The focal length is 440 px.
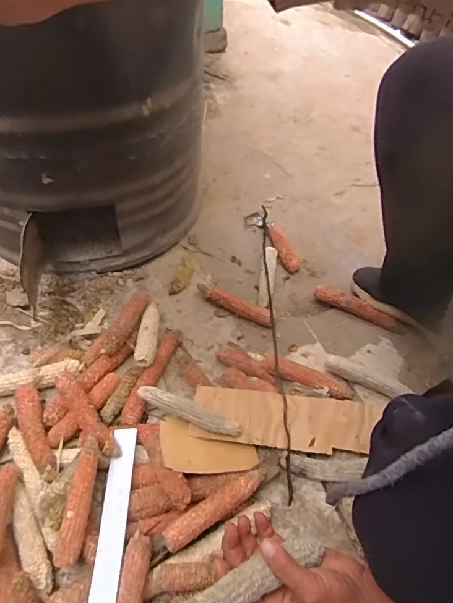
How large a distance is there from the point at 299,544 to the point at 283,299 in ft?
1.46

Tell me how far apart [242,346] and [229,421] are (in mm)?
155

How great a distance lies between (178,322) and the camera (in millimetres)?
733

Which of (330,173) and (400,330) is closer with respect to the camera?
(400,330)

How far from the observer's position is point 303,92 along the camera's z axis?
1141 mm

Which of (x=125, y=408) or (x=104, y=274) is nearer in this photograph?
(x=125, y=408)

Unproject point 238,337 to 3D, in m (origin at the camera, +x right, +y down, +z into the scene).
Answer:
(0.020, 0.058, 0.724)

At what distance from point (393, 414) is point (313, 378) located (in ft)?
1.11

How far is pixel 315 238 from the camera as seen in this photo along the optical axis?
2.807 ft

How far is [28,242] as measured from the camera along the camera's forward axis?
2.185ft

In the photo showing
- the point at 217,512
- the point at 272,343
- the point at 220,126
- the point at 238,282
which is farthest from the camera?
the point at 220,126

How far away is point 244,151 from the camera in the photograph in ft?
3.29

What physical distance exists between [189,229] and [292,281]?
22.5 cm

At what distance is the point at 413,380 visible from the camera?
681 millimetres

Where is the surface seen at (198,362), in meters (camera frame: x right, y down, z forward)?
(-0.043, 0.095, 0.692)

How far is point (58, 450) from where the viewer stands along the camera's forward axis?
0.59m

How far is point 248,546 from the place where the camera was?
1.399 ft

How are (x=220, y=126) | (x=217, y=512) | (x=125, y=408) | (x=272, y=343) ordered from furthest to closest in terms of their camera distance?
(x=220, y=126)
(x=272, y=343)
(x=125, y=408)
(x=217, y=512)

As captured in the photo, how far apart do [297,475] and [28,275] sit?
459 mm

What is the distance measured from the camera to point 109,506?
0.54 m

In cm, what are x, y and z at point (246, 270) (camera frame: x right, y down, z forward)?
(3.7, -5.8, 82.0)

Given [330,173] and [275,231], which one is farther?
[330,173]

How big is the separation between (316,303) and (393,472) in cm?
54.2
